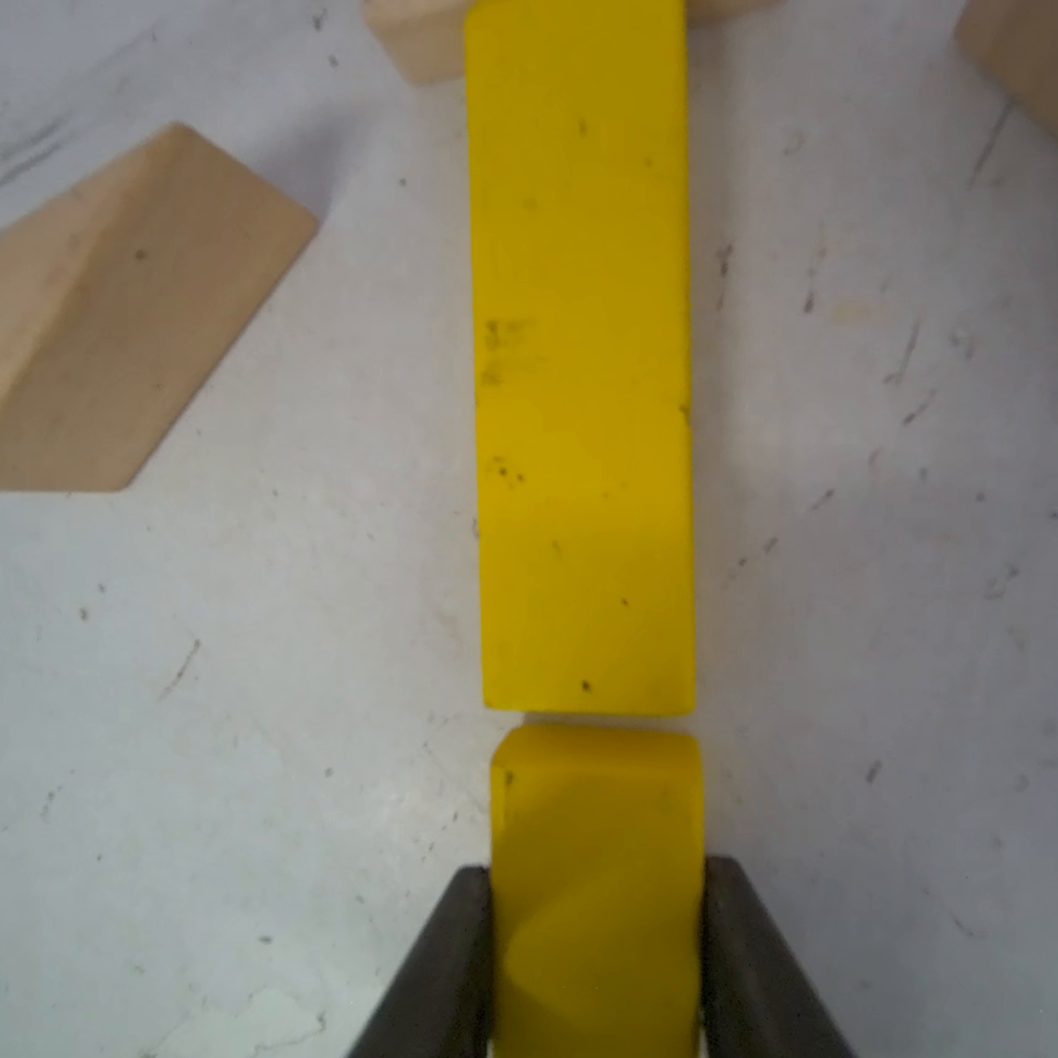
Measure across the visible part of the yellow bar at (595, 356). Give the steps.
Actual span: about 2.8 cm
Opposite edges: (477, 359), (688, 355)
Span in pixels = sqrt((688 - 477)^2 + (359 - 355)^2) = 211 px
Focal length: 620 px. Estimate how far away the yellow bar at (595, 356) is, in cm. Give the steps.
Depth = focal length * actual span / span in pixels = 620 * 2.8 / 211 = 8.2 cm
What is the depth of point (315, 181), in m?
0.106
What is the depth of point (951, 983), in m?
0.094
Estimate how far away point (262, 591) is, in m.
0.111
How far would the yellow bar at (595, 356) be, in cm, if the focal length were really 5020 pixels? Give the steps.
Depth = focal length * actual span / span in pixels = 5020 * 2.8 / 211 = 66.6 cm
